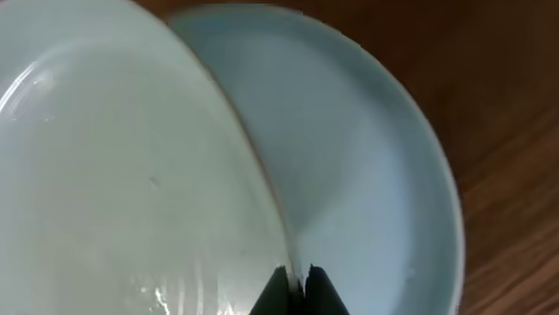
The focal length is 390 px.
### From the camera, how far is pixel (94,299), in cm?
~14.7 centimetres

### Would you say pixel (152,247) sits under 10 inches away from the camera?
Yes

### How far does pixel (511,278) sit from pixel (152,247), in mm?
~132 millimetres

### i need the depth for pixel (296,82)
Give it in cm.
~17.5 centimetres

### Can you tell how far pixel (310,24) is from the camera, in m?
~0.169 metres

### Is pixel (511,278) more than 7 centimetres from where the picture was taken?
Yes

